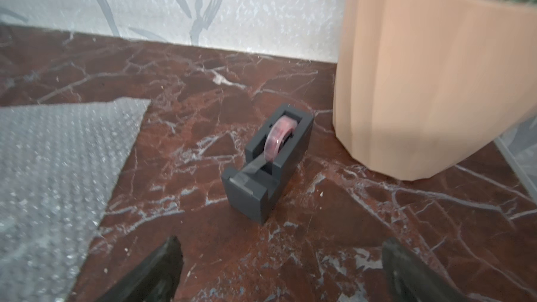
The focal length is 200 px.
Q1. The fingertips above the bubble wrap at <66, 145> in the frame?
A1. No.

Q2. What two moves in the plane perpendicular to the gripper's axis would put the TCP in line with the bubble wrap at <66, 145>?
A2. Go 28.0cm to the left and 4.6cm down.

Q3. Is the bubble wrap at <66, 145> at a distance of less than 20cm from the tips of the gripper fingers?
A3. No

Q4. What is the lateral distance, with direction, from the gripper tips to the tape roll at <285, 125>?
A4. 0.4cm to the right or so.

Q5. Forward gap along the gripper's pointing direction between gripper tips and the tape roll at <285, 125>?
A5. That'd be 12.6cm.

